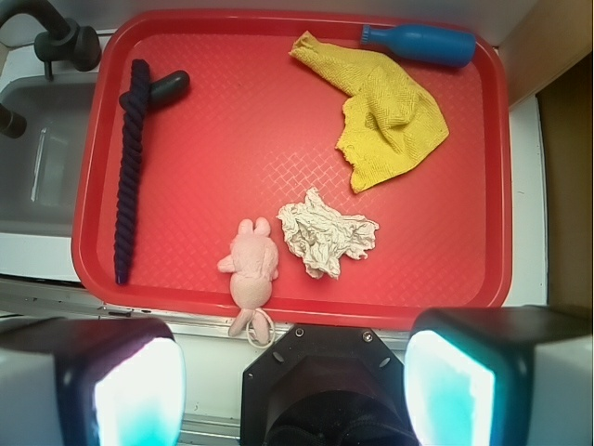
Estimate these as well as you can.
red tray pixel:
<279, 139>
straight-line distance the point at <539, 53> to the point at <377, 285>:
26.5 cm.
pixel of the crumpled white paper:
<326, 233>
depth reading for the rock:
No rock visible.
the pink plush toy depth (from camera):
24.9 cm.
